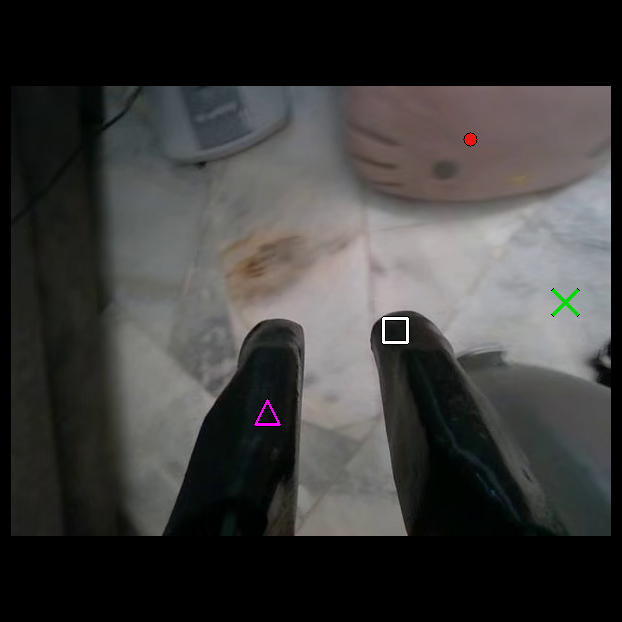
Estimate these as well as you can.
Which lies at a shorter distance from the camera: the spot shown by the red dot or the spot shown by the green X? The spot shown by the red dot
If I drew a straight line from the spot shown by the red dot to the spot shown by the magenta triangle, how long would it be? 45.7 cm
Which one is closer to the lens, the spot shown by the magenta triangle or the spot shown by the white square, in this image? The spot shown by the magenta triangle
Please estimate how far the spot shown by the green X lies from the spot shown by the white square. 61.7 cm
